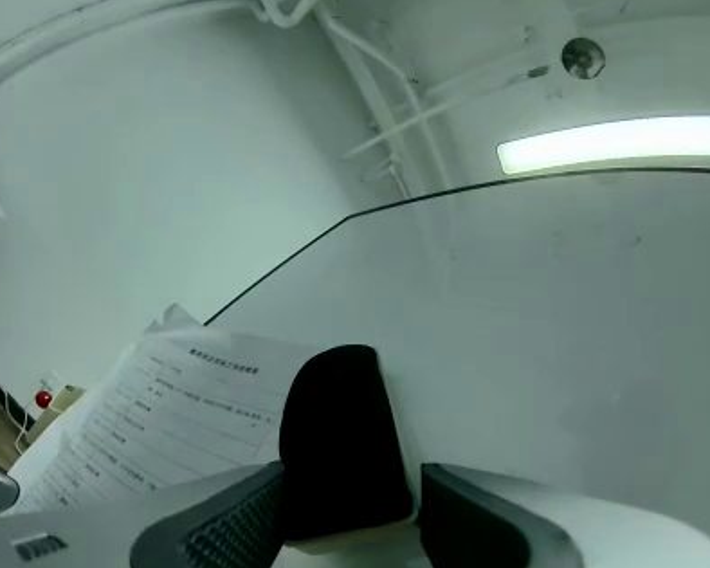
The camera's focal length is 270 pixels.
Q: Ranking the point at 458,116 and the point at 345,260 by distance from the camera, which comes out farther?
A: The point at 458,116
Q: Tell me: the point at 559,121 or the point at 453,314, which is nearer the camera?
A: The point at 453,314
Q: How far do you reckon the point at 345,260 is from the point at 467,354?
A: About 30.6 cm
Q: How far away does the point at 355,256 sit from the point where this was shot?
A: About 43.3 cm
